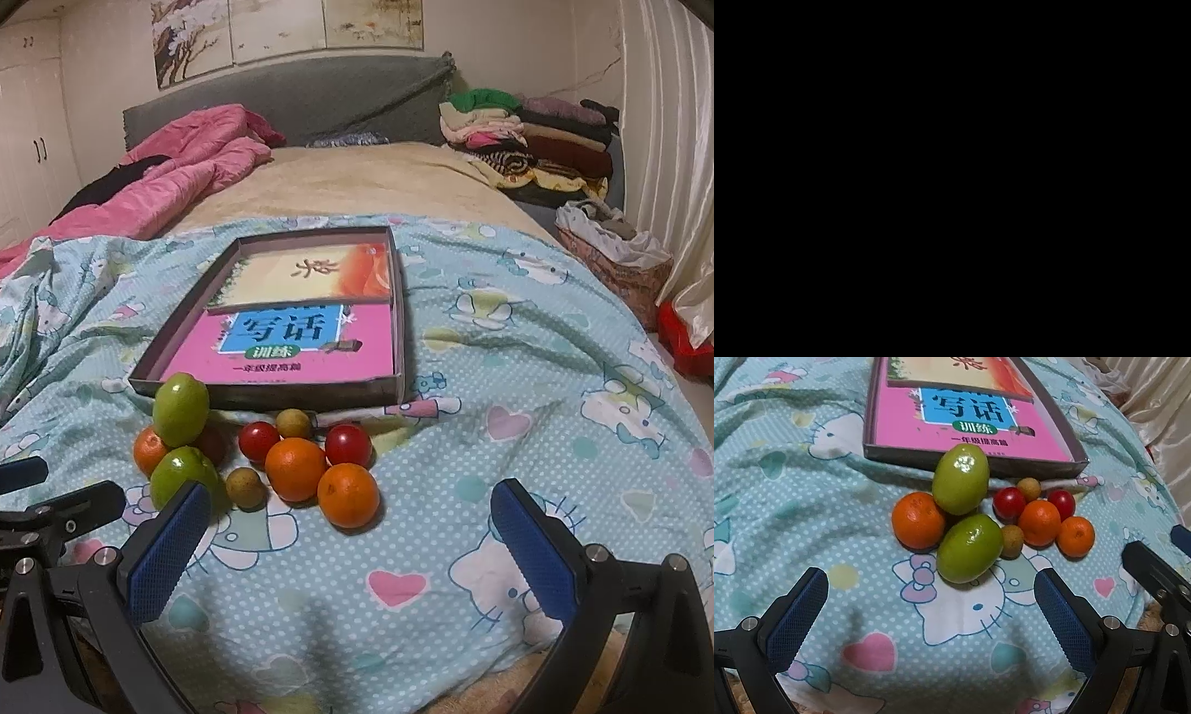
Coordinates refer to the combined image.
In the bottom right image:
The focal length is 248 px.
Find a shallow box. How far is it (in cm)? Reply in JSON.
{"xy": [1078, 462], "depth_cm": 21.8}
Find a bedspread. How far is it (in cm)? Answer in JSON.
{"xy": [786, 481], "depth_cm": 17.5}
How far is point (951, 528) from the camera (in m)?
0.187
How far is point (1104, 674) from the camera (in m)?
0.042
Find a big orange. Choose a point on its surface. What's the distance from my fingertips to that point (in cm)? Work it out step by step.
Where the fingertips would meet: at (933, 563), depth ≈ 13.1 cm
Big orange: at (917, 520), depth ≈ 17.2 cm
Forward = object depth − fingertip depth = 17.2 − 13.1 = 4.1 cm
Right of the fingertips ≈ -1.1 cm
Down from the fingertips ≈ -2.0 cm
Total distance = √(forward² + right² + down²) = √(4.1² + (-1.1)² + (-2.0)²) = 4.7 cm
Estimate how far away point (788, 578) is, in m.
0.139
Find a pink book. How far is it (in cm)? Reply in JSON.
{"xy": [898, 429], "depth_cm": 23.6}
